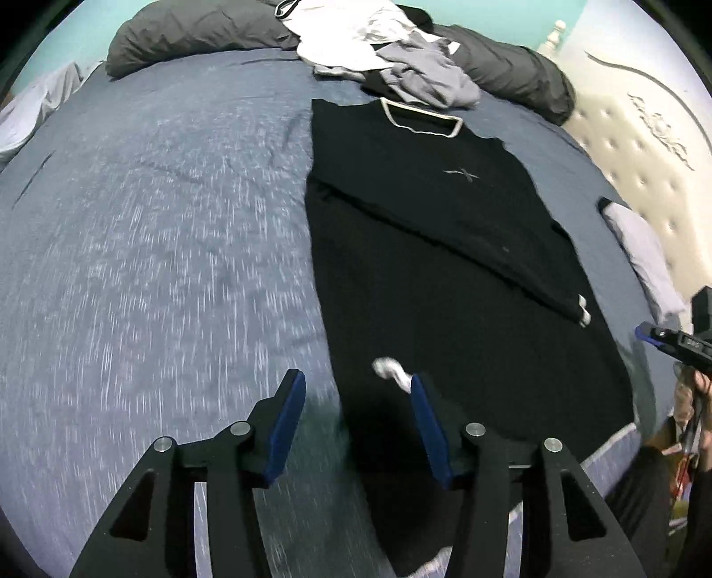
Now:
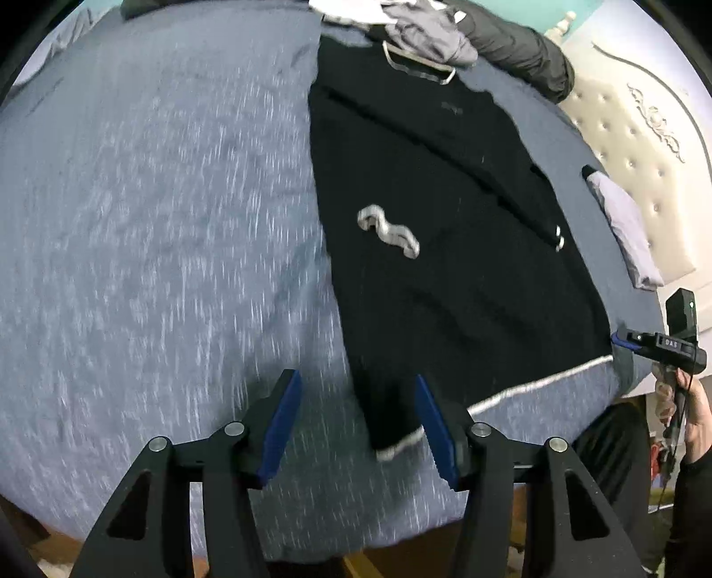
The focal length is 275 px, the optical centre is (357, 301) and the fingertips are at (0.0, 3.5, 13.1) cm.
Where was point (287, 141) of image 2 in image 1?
[287, 267]
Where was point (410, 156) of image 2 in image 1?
[426, 266]
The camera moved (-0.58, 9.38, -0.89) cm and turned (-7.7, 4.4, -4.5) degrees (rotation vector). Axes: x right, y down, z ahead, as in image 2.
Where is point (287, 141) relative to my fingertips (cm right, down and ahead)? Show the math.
Match in image 1: (287, 267)
Lens distortion: too large to triangulate
Estimated depth ≈ 23.2 cm
Right of the camera ≈ -6.9 cm
Down from the camera ≈ -15.9 cm
From the fingertips = (right, down, depth) - fingertips = (-6.9, -15.9, 23.2) - (0.0, 3.5, 13.1) = (-6.9, -19.4, 10.1) cm
Would the fingertips close on that exact spot? no
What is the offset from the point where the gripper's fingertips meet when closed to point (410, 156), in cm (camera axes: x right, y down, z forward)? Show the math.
Match in image 1: (426, 266)
Lens distortion: too large to triangulate
Estimated depth ≈ 26.3 cm
Right of the camera ≈ 5.7 cm
Down from the camera ≈ -15.7 cm
From the fingertips = (right, down, depth) - fingertips = (5.7, -15.7, 26.3) - (0.0, 3.5, 13.1) = (5.7, -19.2, 13.2) cm
Would the fingertips close on that exact spot? no
